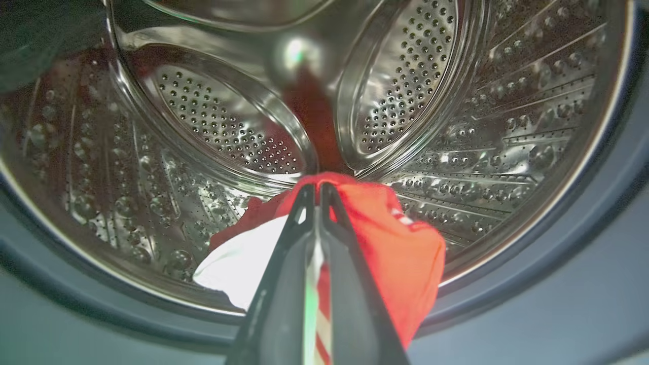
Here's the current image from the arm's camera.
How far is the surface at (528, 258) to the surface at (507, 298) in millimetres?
33 mm
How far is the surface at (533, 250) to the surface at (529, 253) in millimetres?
4 mm
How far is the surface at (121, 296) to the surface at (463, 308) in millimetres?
252 mm
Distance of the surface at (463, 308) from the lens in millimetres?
200 mm
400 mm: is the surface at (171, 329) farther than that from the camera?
No
